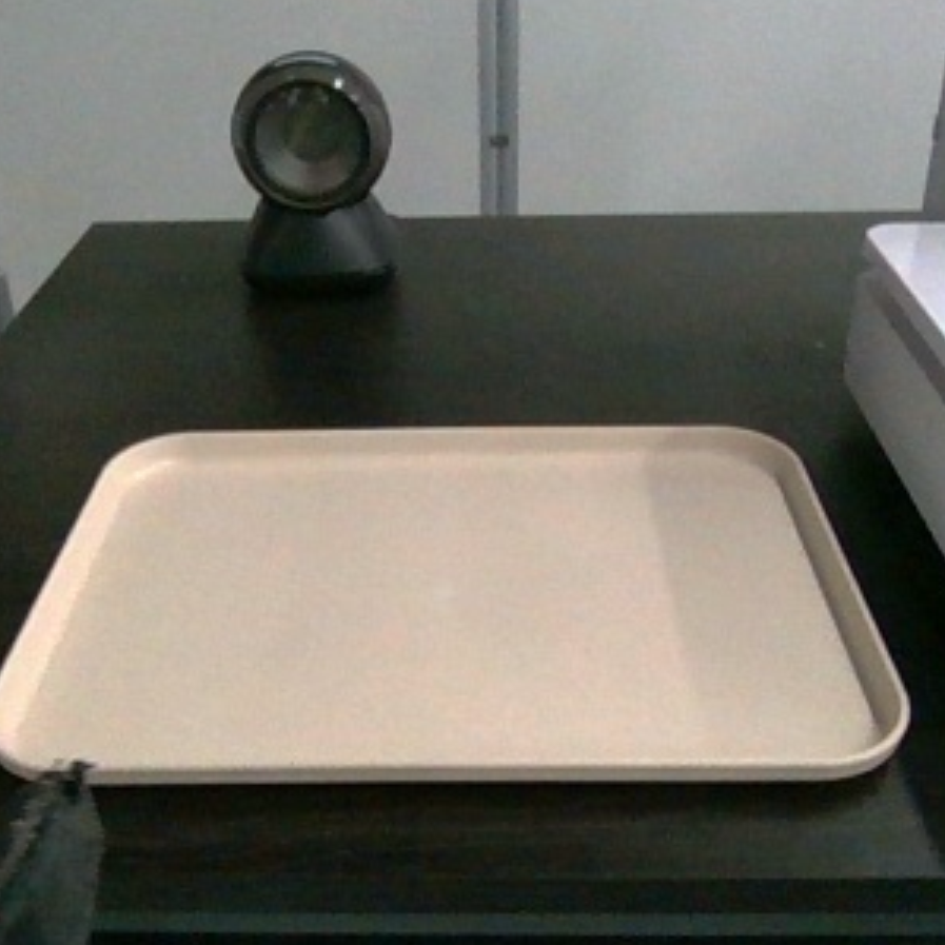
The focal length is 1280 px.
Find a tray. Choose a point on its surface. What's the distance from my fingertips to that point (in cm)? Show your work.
Where the fingertips would meet: at (570, 783), depth ≈ 10.0 cm
Tray: at (554, 602), depth ≈ 47.9 cm
Forward = object depth - fingertip depth = 47.9 - 10.0 = 37.9 cm
Right of the fingertips ≈ 2.7 cm
Down from the fingertips ≈ 1.7 cm
Distance = √(forward² + right² + down²) = √(37.9² + 2.7² + 1.7²) = 38.0 cm
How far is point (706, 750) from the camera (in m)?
0.41
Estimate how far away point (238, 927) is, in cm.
37.7
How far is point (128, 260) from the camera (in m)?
0.80
